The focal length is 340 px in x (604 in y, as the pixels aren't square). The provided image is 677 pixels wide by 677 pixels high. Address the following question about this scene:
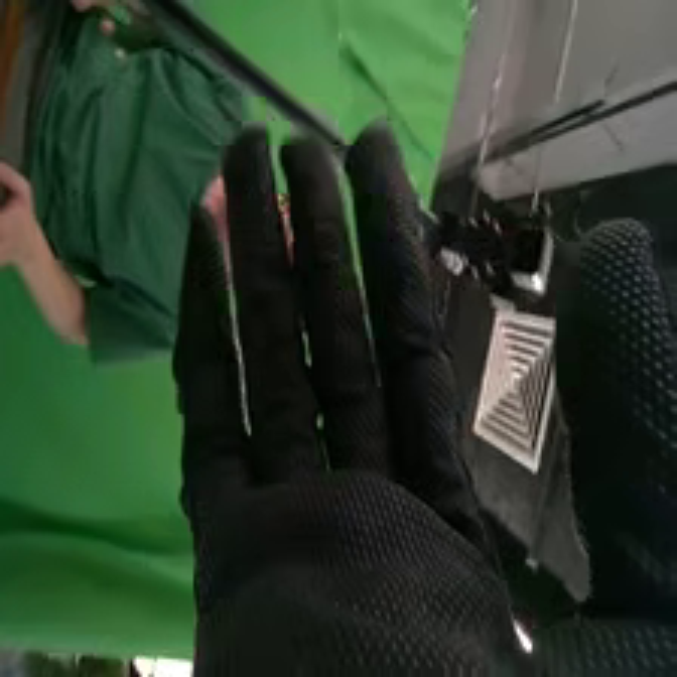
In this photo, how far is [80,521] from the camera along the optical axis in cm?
118.0

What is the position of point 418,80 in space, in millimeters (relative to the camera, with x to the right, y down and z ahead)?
(322, -603, 1424)

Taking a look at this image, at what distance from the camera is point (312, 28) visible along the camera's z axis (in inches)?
49.77

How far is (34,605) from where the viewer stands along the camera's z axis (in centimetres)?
111.8

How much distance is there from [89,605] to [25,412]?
0.42 metres

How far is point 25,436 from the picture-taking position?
109.3cm

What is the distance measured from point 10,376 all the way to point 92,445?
249 millimetres

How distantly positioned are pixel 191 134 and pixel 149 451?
0.72m

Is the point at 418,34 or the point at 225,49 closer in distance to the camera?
the point at 225,49

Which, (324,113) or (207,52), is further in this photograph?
(324,113)

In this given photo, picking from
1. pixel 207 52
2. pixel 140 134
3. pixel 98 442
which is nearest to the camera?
pixel 207 52

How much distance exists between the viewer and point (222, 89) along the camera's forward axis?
0.88m

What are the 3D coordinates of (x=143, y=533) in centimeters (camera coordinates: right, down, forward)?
(-72.7, 40.7, 124.2)

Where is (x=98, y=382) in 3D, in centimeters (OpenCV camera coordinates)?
(-82.2, 8.8, 114.3)

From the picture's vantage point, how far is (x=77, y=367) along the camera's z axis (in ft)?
3.67

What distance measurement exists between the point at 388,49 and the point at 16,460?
1.54m

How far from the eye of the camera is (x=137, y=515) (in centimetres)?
122.8

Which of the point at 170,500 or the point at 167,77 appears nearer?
the point at 167,77

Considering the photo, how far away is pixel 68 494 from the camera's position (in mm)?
1157

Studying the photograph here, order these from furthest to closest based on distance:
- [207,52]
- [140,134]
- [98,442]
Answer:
[98,442]
[140,134]
[207,52]

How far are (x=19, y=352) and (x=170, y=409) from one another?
442mm

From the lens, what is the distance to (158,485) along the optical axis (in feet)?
4.05

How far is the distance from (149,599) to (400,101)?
56.62 inches
